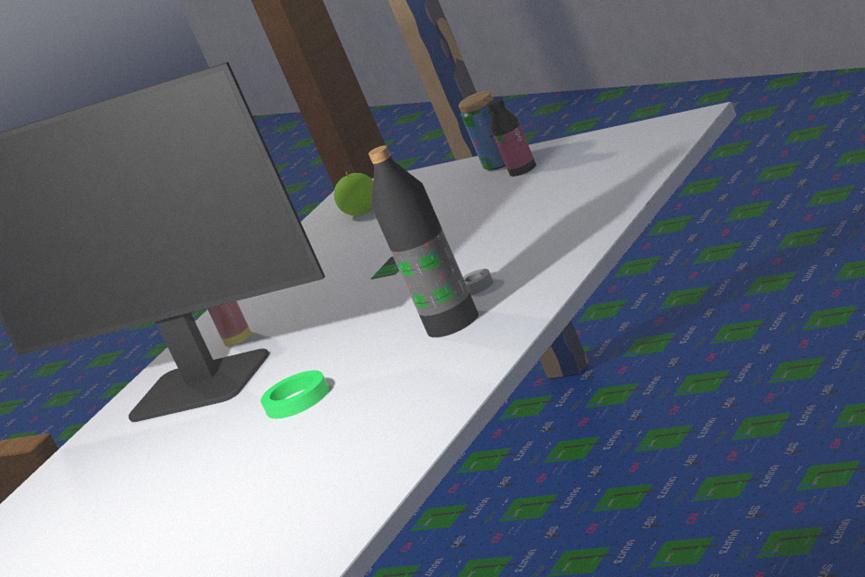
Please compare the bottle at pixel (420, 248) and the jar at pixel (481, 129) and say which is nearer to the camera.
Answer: bottle
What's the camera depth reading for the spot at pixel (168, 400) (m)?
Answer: 3.80
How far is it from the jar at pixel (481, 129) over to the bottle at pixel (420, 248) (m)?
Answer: 0.74
